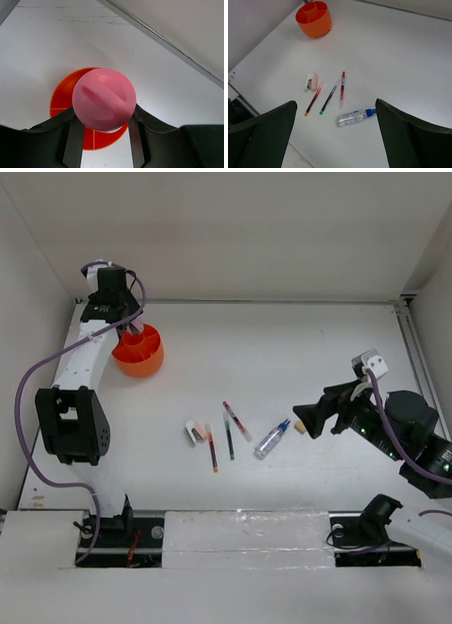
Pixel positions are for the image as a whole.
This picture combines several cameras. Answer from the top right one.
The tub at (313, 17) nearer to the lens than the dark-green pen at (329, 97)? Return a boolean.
false

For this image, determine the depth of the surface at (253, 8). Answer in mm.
674 millimetres

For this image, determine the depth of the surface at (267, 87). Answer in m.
0.576 metres

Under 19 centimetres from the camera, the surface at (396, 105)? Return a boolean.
false

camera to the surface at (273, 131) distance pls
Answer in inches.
3.9 inches

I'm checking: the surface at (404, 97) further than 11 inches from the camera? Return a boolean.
true

